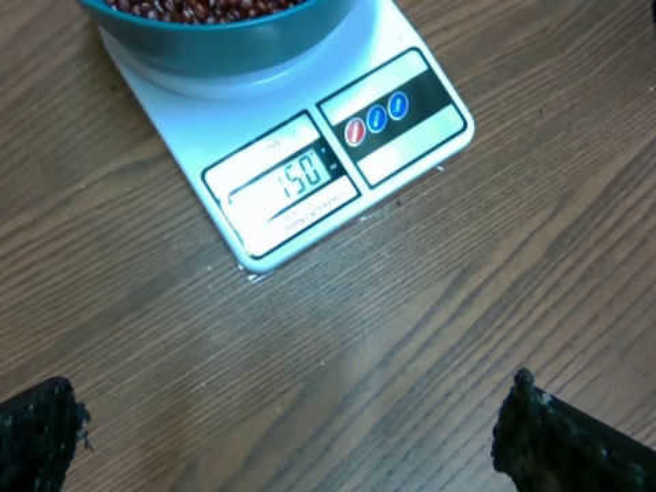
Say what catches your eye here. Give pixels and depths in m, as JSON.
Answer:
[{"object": "display", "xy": [284, 181], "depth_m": 0.234}]

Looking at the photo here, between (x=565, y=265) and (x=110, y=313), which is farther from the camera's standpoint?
(x=565, y=265)

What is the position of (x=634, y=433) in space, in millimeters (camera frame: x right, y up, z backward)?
(162, -100, -244)

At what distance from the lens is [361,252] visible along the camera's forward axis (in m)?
0.249

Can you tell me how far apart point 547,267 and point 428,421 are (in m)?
0.109

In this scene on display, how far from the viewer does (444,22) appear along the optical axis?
28.0 centimetres

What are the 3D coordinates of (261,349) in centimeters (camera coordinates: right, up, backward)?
(-3.6, -5.5, -23.5)

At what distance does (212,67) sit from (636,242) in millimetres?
250

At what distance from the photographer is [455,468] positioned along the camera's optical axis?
233 millimetres

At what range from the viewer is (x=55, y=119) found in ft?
0.815

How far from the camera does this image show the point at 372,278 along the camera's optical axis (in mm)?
247

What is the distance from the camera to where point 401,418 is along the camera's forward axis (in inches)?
9.24

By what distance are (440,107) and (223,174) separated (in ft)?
0.409

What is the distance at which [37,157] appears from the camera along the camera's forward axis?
0.243 metres

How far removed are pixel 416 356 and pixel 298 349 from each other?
6.3 centimetres

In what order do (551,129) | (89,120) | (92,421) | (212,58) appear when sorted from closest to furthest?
(212,58) → (92,421) → (89,120) → (551,129)

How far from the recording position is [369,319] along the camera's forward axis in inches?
9.55

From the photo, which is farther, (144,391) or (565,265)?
(565,265)
